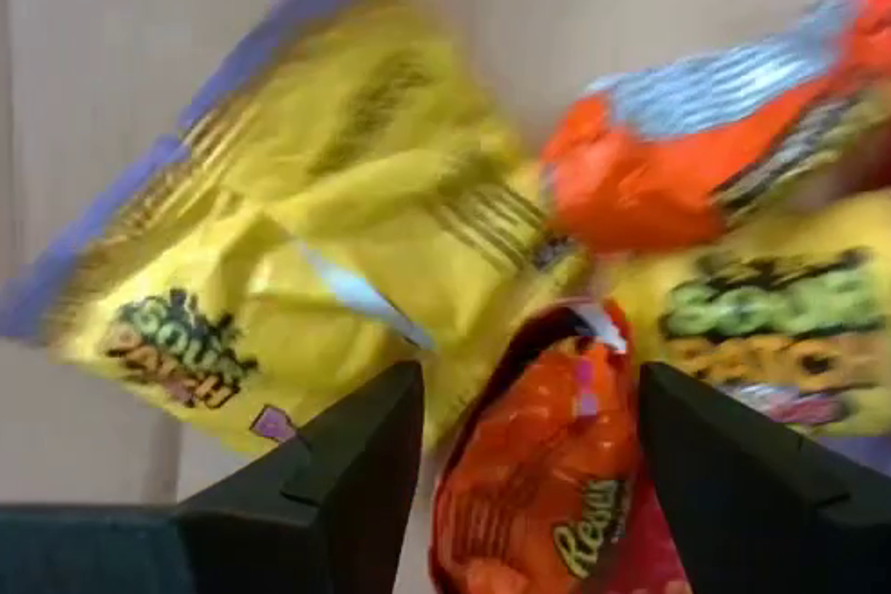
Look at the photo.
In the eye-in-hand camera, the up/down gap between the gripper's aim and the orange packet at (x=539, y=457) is 0.9 centimetres down.
